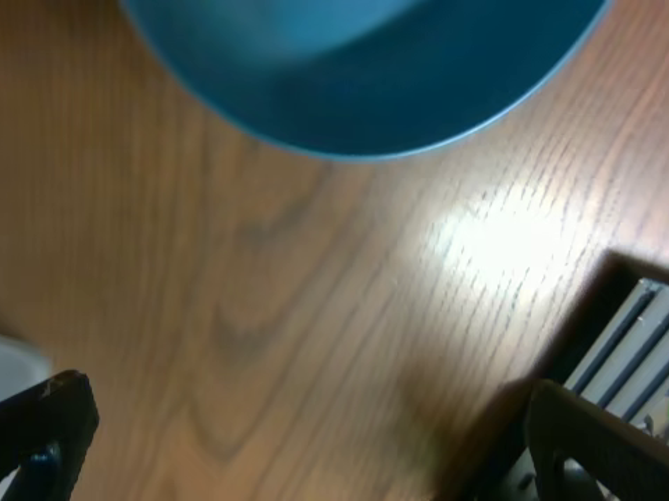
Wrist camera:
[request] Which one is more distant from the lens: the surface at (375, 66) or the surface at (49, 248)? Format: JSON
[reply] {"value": "surface at (49, 248)"}
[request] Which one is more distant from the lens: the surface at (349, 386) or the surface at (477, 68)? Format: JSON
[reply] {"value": "surface at (349, 386)"}
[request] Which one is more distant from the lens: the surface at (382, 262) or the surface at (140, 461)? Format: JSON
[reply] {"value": "surface at (140, 461)"}
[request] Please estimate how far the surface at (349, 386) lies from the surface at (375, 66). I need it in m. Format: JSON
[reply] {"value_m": 0.192}
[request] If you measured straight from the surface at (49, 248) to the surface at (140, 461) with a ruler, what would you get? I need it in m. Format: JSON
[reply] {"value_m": 0.172}
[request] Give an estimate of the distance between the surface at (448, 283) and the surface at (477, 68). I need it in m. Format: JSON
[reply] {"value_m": 0.121}
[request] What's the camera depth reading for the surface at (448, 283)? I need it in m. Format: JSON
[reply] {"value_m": 0.261}
